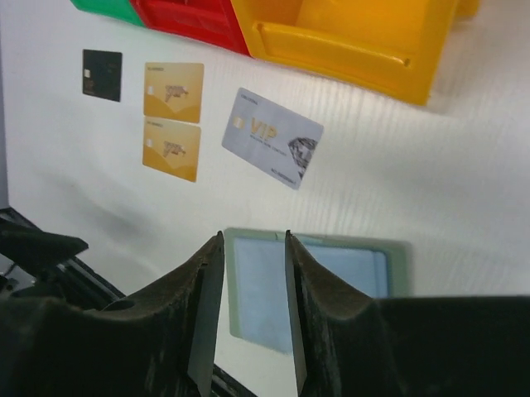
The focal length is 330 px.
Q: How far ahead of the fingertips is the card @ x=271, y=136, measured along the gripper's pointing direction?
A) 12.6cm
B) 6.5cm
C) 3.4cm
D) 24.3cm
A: A
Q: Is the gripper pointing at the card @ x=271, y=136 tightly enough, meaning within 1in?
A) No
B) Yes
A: A
